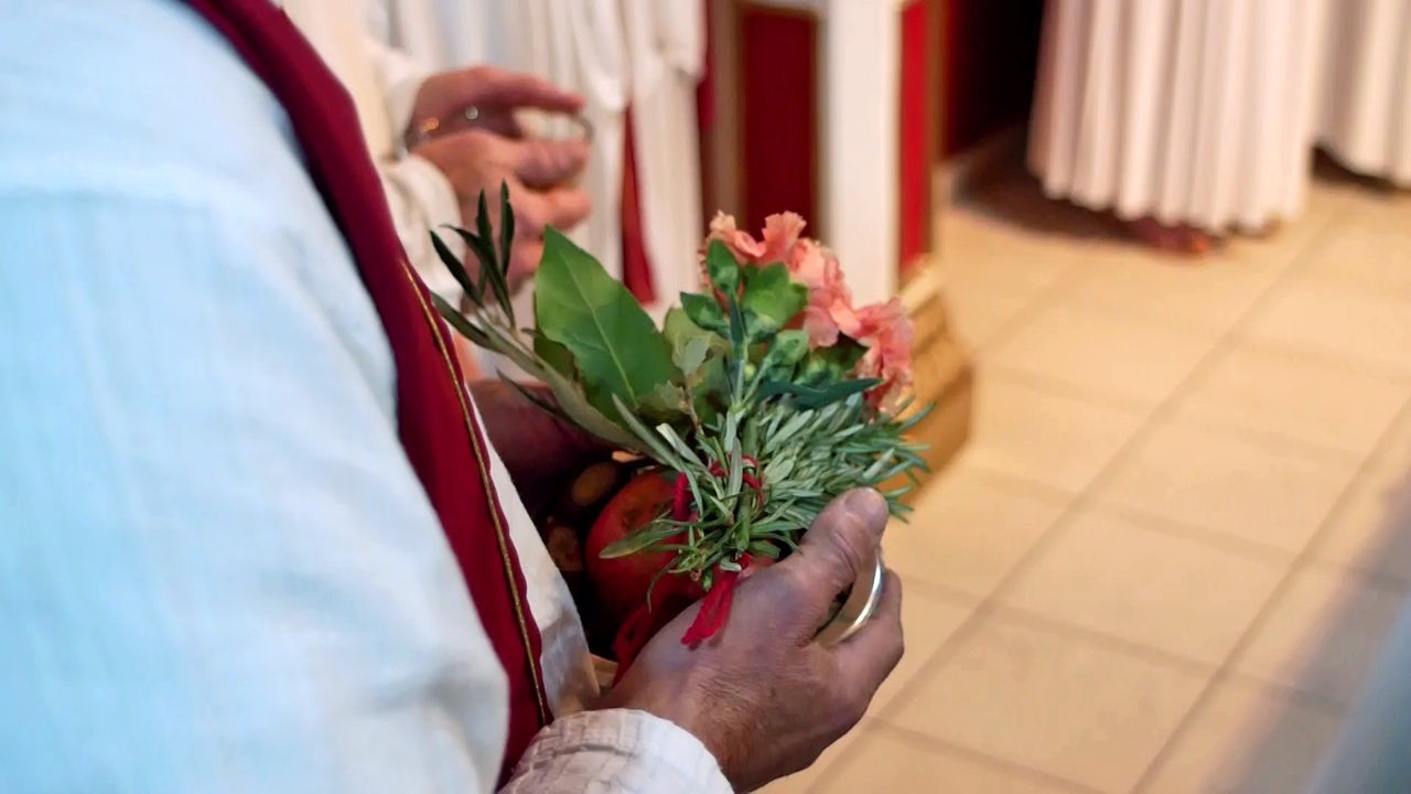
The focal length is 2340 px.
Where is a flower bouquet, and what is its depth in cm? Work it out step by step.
Position in the image: (706, 407)
Edge pixels: (434, 242), (905, 508)
Size in pixels = sqrt((905 - 434)^2 + (508 - 242)^2) = 541 px
True size ≈ 25.0 cm
Distance from the camera = focal length * true size / size in pixels = 2340 * 25.0 / 541 = 108.1 cm
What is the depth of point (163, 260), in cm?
72.6
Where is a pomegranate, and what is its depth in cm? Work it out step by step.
Position in the image: (641, 566)
Edge pixels: (633, 478), (654, 631)
Size in pixels = sqrt((654 - 633)^2 + (631 - 478)^2) = 154 px
True size ≈ 7.2 cm
Distance from the camera = focal length * true size / size in pixels = 2340 * 7.2 / 154 = 109.4 cm
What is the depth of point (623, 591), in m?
1.09
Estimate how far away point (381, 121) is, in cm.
154.6
